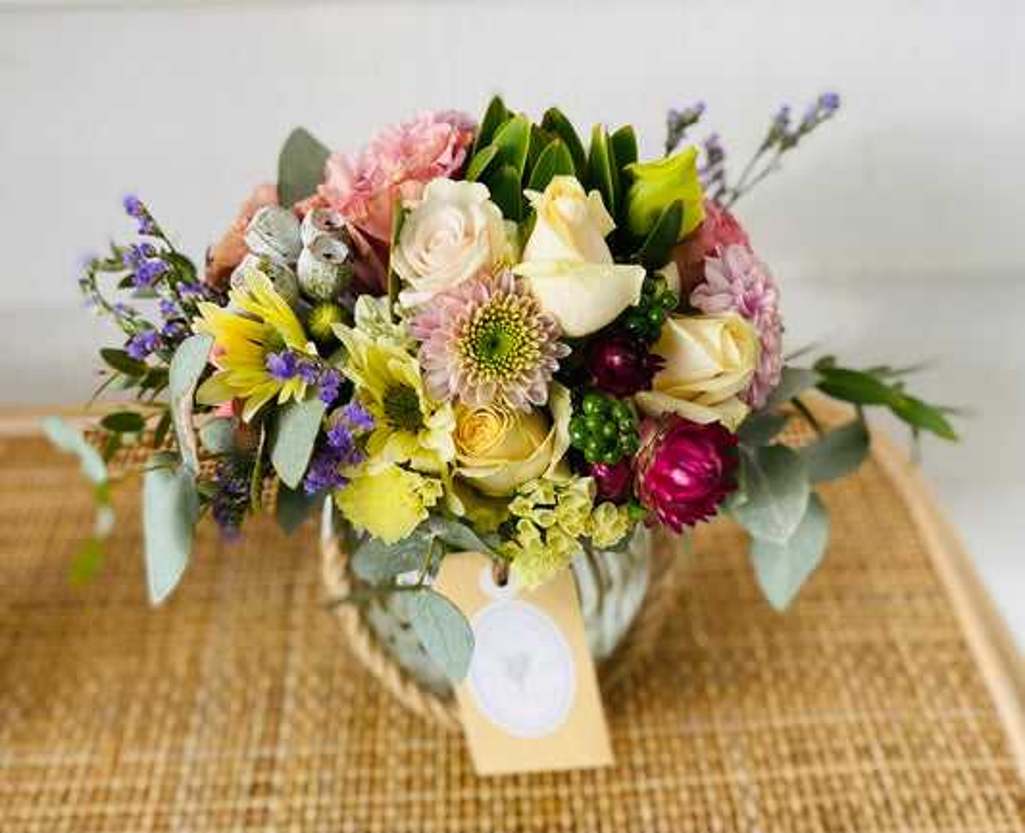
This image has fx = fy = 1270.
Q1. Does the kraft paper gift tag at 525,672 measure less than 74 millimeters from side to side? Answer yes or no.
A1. Yes.

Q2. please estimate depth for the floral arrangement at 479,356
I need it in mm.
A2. 374

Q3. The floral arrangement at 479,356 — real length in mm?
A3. 260

